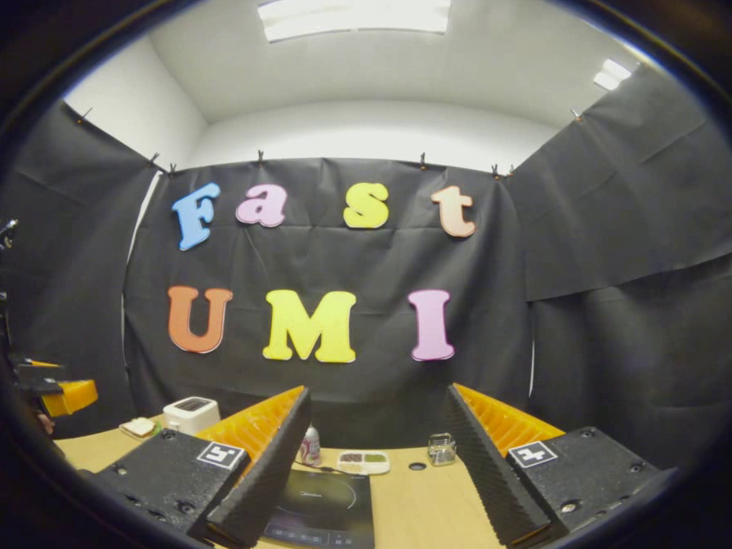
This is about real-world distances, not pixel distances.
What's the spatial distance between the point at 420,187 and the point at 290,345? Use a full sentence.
As the crow flies, the point at 420,187 to the point at 290,345 is 39.9 inches.
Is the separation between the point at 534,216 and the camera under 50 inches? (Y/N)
Y
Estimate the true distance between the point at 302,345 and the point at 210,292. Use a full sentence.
The Euclidean distance from the point at 302,345 to the point at 210,292 measures 18.8 inches.
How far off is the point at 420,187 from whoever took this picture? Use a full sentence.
From where the picture was taken, the point at 420,187 is about 48.0 inches away.
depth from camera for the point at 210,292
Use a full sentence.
The photo places the point at 210,292 at a depth of 38.4 inches.
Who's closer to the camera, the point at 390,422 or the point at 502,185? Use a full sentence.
The point at 390,422 and the point at 502,185 differ in depth, and the closer of them is the point at 390,422.
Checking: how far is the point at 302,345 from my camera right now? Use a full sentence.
The distance from the camera to the point at 302,345 comes out to 37.7 inches.
